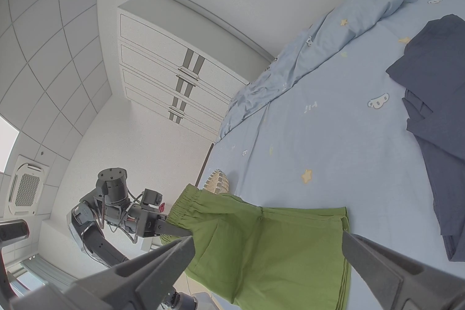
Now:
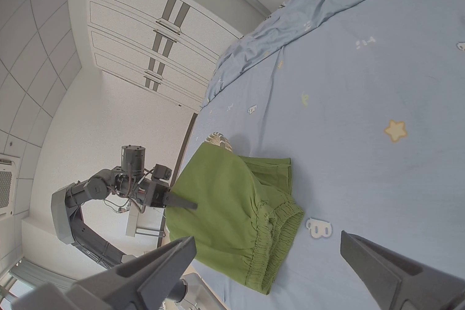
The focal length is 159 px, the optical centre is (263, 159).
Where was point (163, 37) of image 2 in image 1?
[184, 81]
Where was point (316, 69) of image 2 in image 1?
[280, 127]
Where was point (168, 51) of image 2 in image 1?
[189, 92]
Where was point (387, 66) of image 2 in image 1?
[315, 128]
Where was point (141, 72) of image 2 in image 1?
[166, 107]
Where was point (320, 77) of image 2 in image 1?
[281, 134]
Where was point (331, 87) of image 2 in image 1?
[284, 143]
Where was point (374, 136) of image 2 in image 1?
[295, 179]
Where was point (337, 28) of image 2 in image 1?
[300, 92]
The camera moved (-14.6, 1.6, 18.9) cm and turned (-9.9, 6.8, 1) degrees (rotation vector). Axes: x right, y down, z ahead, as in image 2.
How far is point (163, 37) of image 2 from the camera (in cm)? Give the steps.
Same point in image 1: (184, 81)
Lens distortion: too large to triangulate
Estimated depth ≈ 107.0 cm
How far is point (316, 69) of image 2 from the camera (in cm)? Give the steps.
Same point in image 1: (280, 127)
Lens distortion: too large to triangulate
Estimated depth ≈ 37.5 cm
